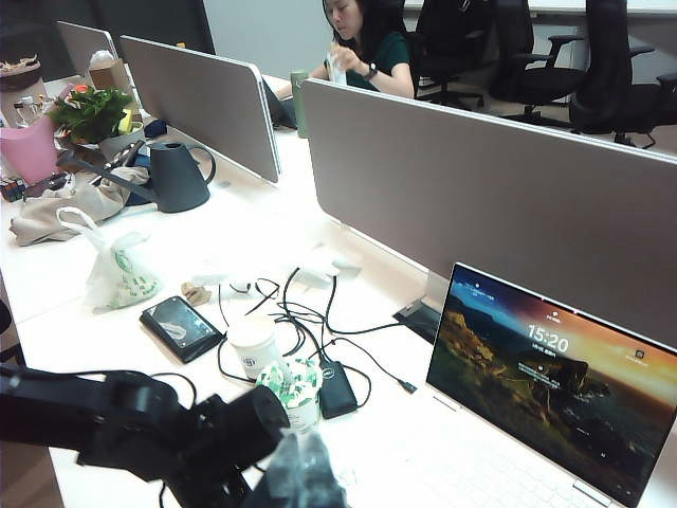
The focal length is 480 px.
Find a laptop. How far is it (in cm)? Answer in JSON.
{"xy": [572, 385], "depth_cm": 58.3}
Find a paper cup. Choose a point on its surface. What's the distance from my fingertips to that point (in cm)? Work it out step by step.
Where the fingertips would meet: pixel (299, 439), depth ≈ 9.6 cm
Paper cup: pixel (252, 333), depth ≈ 74.6 cm
Forward = object depth - fingertip depth = 74.6 - 9.6 = 65.0 cm
Right of the fingertips ≈ -13.4 cm
Down from the fingertips ≈ 8.9 cm
Total distance = sqrt(forward^2 + right^2 + down^2) = sqrt(65.0^2 + (-13.4)^2 + 8.9^2) = 67.0 cm
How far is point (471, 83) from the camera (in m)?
3.75
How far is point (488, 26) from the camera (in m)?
3.35
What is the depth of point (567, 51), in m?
3.12
